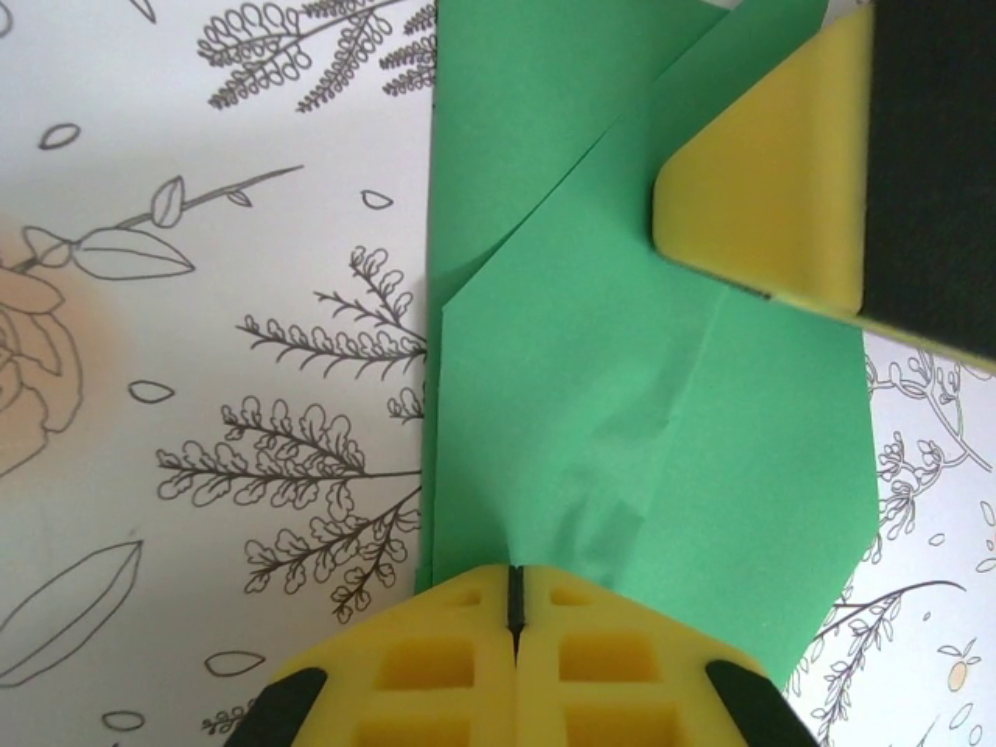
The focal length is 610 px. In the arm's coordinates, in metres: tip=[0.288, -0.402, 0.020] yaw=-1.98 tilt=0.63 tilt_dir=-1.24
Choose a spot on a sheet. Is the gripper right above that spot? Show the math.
Sheet: at (623, 391)
Where the gripper would land: (504, 588)
Error right in the image: about 0.021 m
Error up in the image: about 0.031 m
Image right, in the arm's axes = (cos(yaw), sin(yaw)) = (cos(-1.98), sin(-1.98)) = (-0.398, -0.917)
Image up, in the arm's axes = (-sin(yaw), cos(yaw)) = (0.917, -0.398)
Move = error right * image right + error up * image up = 0.021 * (-0.398, -0.917) + 0.031 * (0.917, -0.398) = (0.020, -0.032) m
Target = tip + move = (0.288, -0.402) + (0.020, -0.032) = (0.308, -0.434) m
Distance to move = sqrt(0.020^2 + (-0.032)^2) = 0.038 m
Lined up (within 0.02 m)? 0.038 >= 0.02, so no
